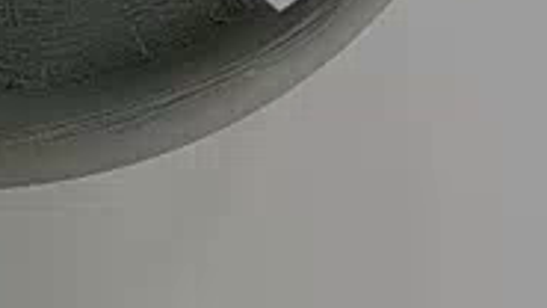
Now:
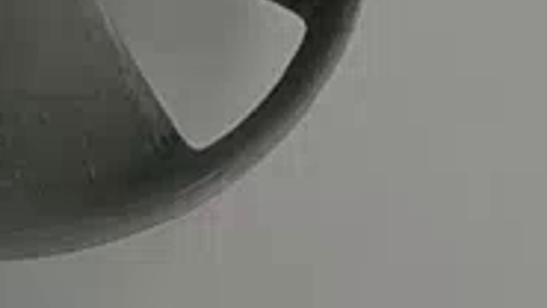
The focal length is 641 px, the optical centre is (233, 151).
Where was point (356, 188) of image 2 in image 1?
[440, 120]
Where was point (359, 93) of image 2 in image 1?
[444, 9]
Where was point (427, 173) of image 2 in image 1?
[527, 103]
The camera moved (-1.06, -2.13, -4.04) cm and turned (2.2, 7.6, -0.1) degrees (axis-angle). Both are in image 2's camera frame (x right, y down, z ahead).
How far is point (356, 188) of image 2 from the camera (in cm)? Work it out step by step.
In image 1: (440, 120)
Lens distortion: small
Without the rotation = (440, 120) rotated by (-2.2, -7.6, 0.1) degrees = (349, 146)
Disparity in y = 146 - 188 = -42 px
Pixels from centre = 146 - 151 = -5 px
Depth = (focal length * move down - pixels from centre * move ahead) / disparity = (641 * (-2.13) - (-5) * (-4.04)) / (-42) = (-1365.33 - 20.2) / (-42) = -1385.53 / (-42) = 33.0 cm
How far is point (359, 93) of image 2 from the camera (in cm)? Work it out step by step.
In image 1: (444, 9)
Lens distortion: small
Without the rotation = (444, 9) rotated by (-2.2, -7.6, 0.1) degrees = (352, 39)
Disparity in y = 39 - 93 = -54 px
Pixels from centre = 39 - 151 = -112 px
Depth = (focal length * move down - pixels from centre * move ahead) / disparity = (641 * (-2.13) - (-112) * (-4.04)) / (-54) = (-1365.33 - 452.48) / (-54) = -1817.81 / (-54) = 33.7 cm
